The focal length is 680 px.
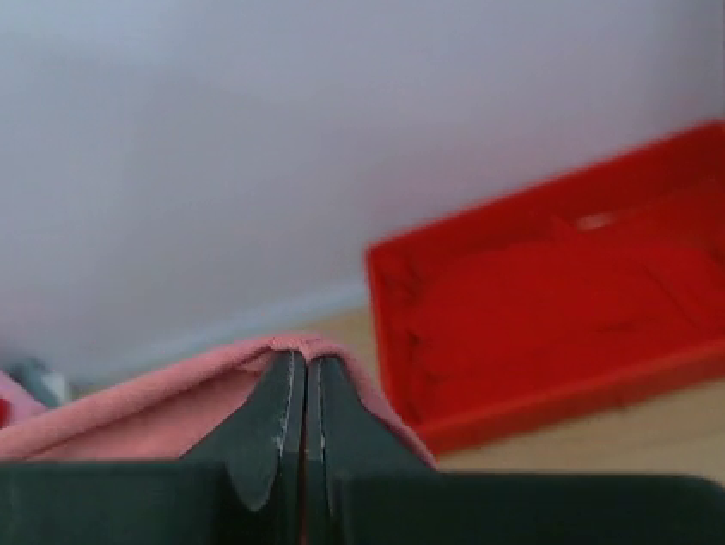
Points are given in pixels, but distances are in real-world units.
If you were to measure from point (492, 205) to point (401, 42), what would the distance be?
0.24 metres

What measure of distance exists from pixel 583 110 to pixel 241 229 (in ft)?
1.40

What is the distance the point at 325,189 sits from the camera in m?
0.81

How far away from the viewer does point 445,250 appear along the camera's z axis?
2.775 feet

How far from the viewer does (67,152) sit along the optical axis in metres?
0.74

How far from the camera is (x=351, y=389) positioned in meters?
0.12

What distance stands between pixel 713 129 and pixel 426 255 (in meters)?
0.34

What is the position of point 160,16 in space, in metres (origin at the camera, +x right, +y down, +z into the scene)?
(-0.194, -0.245, 0.637)

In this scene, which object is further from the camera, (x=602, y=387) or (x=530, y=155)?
(x=530, y=155)

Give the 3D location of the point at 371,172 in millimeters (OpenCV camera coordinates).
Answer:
(10, -118, 803)

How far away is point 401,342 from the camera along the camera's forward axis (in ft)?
2.46

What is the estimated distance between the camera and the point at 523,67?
0.72 meters

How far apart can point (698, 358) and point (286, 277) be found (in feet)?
1.68

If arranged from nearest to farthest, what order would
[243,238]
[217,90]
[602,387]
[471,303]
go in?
1. [602,387]
2. [217,90]
3. [471,303]
4. [243,238]

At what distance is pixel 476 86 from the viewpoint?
73.2 centimetres

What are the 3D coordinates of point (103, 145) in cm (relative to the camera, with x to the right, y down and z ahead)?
(-28.9, -14.2, 73.6)

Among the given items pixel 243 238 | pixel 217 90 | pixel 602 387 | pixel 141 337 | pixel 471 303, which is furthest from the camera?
pixel 141 337

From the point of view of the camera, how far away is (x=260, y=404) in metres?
0.11

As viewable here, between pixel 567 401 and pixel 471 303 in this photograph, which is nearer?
pixel 567 401

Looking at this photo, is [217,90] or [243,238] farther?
[243,238]

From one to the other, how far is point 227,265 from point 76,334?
27.4 cm

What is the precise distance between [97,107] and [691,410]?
0.66 meters

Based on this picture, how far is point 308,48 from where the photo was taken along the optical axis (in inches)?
26.72
